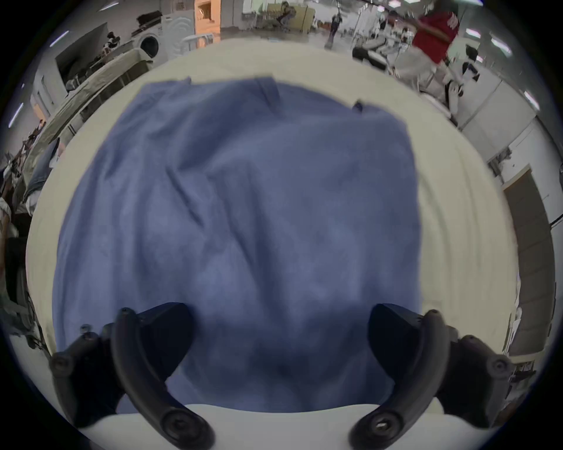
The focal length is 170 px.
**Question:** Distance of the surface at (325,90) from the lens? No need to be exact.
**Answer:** 200 mm

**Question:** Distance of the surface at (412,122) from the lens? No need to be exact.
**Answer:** 208 mm

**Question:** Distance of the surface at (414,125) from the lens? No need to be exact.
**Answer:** 203 mm

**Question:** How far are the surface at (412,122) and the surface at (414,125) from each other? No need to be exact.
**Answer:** 13 mm

